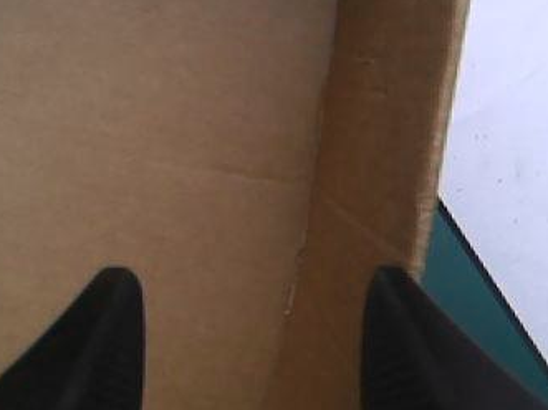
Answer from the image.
Question: Between the surface at (x=154, y=341) and the surface at (x=471, y=182), which is at greater depth?
Answer: surface at (x=471, y=182)

Question: Which one is deeper in the image, the surface at (x=517, y=182) or the surface at (x=154, y=331)?
Answer: surface at (x=517, y=182)

Question: Report the depth value at the surface at (x=527, y=227). Report lengths in millimetres. Number only.
Answer: 289

Question: Given the surface at (x=389, y=407) and the surface at (x=35, y=205), return the one closer to the camera.
Answer: surface at (x=389, y=407)

Question: Measure the surface at (x=517, y=182) to the surface at (x=389, y=407), straight line. Report lengths in millimetres. Number only.
Answer: 197

